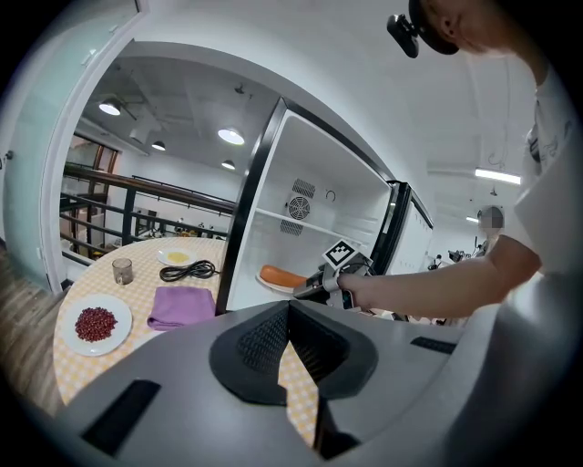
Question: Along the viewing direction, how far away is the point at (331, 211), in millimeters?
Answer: 508 mm.

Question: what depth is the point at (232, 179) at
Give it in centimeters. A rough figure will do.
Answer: 417 cm.

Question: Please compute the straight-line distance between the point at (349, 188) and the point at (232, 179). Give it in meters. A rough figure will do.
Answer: 4.60 m.

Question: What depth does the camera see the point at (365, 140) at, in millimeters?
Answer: 1211 mm.

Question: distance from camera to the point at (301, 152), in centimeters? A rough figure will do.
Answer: 31 cm.

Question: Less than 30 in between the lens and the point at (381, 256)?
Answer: Yes.

